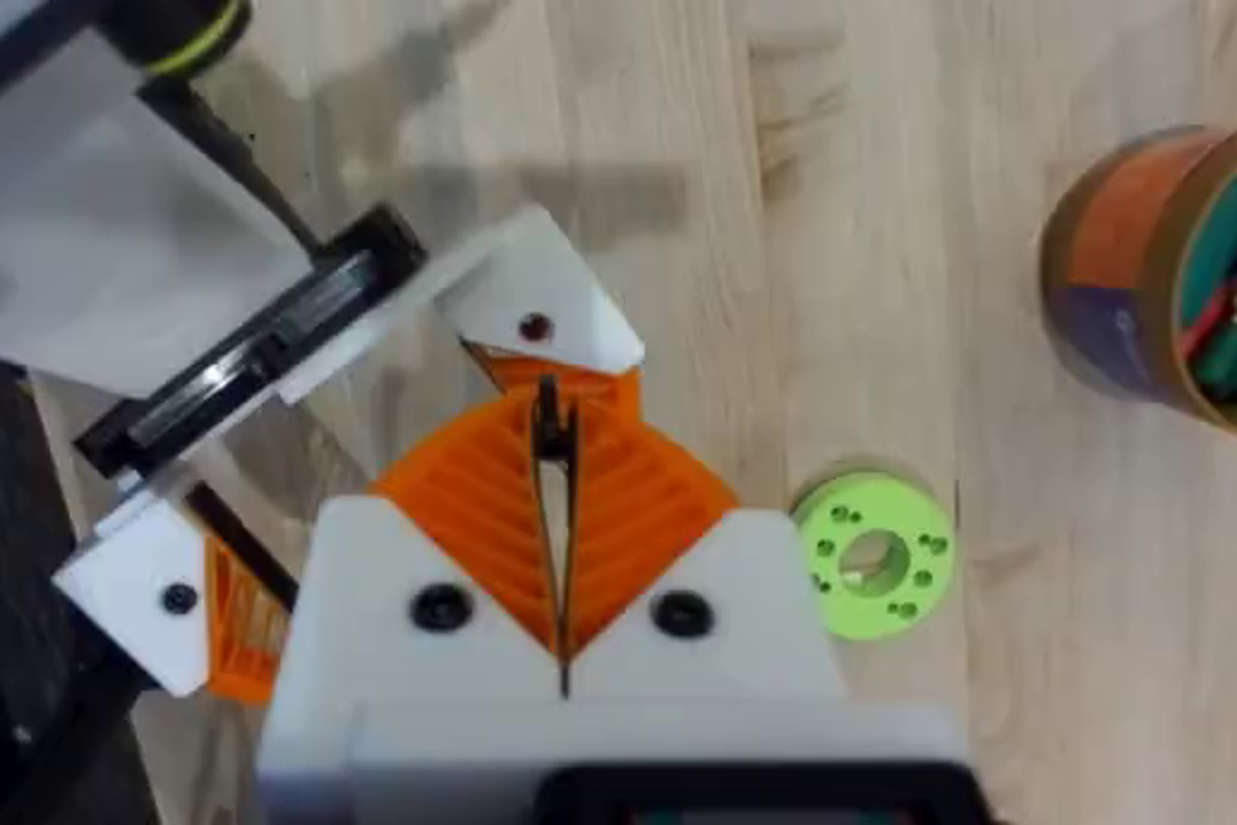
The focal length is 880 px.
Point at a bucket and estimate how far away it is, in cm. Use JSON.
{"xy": [1178, 260], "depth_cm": 35.0}
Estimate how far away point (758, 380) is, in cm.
44.6
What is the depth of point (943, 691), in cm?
49.5
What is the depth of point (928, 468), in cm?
46.5
